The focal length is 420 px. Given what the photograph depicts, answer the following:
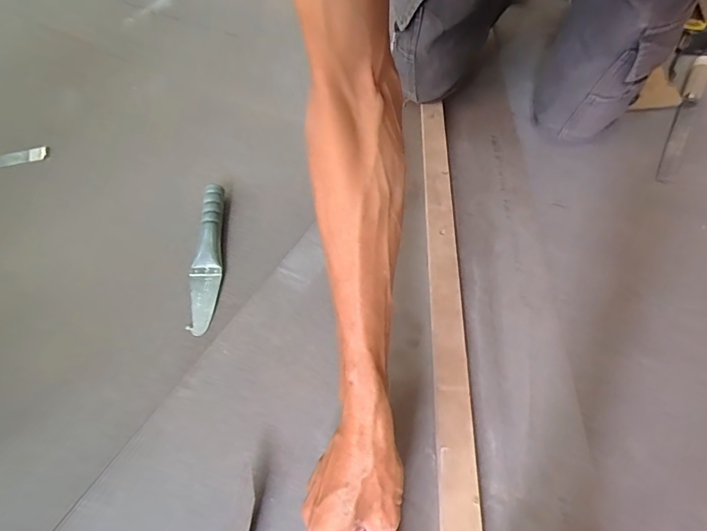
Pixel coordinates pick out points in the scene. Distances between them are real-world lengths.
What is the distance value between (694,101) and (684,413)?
1.766 ft

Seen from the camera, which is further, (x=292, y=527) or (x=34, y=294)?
(x=34, y=294)

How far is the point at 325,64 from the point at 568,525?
42.4cm

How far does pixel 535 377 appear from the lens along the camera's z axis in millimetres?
438

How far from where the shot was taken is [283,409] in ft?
1.367

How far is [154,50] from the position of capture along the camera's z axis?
0.770 meters

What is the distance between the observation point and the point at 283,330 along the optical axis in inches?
18.48

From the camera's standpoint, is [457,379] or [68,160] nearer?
[457,379]

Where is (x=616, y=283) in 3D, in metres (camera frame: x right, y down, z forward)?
(0.313, 0.022, 0.496)

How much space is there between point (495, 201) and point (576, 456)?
325mm

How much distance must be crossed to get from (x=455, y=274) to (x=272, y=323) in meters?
0.219

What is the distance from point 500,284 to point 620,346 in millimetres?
140

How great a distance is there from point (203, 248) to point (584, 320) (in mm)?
453

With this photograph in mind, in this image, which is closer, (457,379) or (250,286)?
(457,379)

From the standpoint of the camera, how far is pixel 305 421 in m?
0.409

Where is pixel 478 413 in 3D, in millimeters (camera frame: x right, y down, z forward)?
(126, 149, 418)

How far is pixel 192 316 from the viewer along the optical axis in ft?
1.544

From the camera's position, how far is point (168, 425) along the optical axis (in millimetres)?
405

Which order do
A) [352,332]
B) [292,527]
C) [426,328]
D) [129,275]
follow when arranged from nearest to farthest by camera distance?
1. [352,332]
2. [292,527]
3. [426,328]
4. [129,275]

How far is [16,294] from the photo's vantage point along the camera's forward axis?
0.506 metres

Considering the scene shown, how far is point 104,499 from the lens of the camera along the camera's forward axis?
370mm

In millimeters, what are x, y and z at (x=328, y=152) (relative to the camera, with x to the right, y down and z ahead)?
(-18, -83, 306)

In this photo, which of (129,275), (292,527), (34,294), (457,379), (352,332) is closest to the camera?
(352,332)
